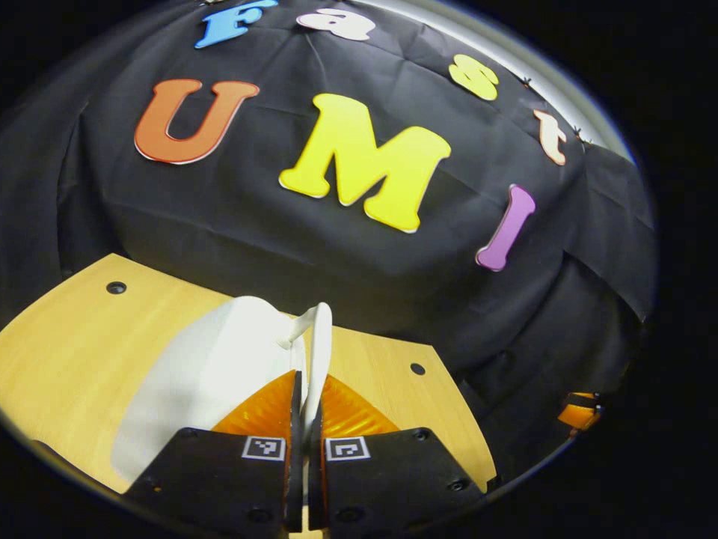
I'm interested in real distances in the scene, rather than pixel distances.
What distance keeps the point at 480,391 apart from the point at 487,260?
0.62m

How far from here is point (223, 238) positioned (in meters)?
0.46

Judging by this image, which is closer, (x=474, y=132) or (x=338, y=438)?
(x=338, y=438)

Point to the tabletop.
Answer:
[58,352]

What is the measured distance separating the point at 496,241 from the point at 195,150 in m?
0.80

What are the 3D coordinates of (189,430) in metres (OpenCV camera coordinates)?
(-0.054, 0.064, 0.047)

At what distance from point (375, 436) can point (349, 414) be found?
0.91 inches

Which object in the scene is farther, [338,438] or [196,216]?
[196,216]

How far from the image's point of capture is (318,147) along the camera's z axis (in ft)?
1.39

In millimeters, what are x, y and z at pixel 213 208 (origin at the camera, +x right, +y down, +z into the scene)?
(-305, -153, 423)

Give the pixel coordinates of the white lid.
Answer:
(209, 375)

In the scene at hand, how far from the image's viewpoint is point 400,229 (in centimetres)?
53.6

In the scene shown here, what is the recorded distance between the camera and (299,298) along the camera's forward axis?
22.35 inches

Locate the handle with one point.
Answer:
[300, 324]

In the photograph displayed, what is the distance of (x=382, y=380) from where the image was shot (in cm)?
49.9

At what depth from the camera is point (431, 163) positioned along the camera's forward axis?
1.593 ft

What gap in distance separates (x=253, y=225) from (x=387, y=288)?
369 millimetres

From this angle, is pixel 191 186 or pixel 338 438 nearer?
pixel 338 438

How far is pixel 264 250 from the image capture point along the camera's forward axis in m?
0.49

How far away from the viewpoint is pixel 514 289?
692 millimetres
